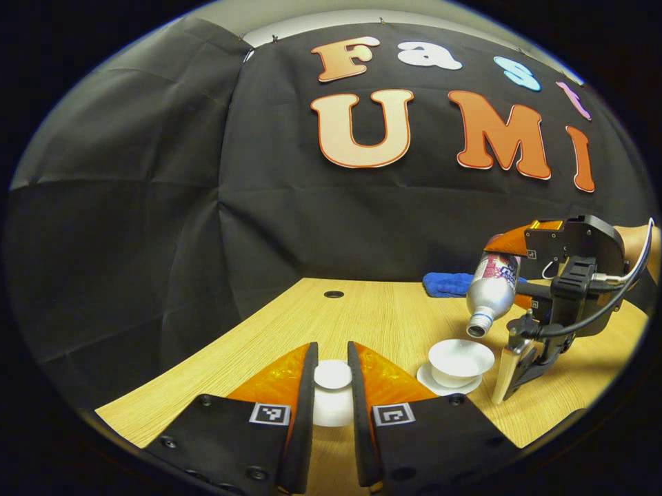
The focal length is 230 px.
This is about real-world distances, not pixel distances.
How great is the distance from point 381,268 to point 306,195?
1.123 feet

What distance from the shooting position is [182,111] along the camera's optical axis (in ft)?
1.327

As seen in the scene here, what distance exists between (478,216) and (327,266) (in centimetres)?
51.0

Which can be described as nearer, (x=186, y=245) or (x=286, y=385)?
(x=286, y=385)

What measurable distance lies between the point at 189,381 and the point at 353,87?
886mm

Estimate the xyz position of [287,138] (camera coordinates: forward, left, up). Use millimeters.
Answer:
(617, 138, 398)

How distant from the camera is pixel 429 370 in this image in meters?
0.216

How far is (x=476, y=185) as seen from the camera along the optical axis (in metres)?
0.519

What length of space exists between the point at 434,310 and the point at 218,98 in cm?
98.5

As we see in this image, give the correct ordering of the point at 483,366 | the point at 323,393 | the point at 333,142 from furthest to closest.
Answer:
the point at 333,142
the point at 483,366
the point at 323,393

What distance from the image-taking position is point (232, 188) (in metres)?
0.650

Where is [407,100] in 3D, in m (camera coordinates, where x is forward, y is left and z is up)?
(0.497, -0.234, 0.508)

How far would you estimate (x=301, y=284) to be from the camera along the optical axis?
682 millimetres

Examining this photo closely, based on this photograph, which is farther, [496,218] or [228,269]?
[228,269]

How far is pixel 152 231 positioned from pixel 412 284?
2.472ft

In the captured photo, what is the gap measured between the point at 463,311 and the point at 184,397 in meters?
0.546

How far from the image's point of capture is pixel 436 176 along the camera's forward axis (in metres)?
0.551

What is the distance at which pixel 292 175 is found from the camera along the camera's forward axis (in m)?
0.643

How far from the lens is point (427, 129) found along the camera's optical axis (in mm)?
515

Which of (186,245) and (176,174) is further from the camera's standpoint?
(186,245)

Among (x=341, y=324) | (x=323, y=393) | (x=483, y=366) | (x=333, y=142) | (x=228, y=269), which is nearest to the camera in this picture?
(x=323, y=393)

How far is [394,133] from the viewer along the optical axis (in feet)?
1.783

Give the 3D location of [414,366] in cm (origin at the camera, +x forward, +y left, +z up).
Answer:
(25.3, -11.9, -18.8)
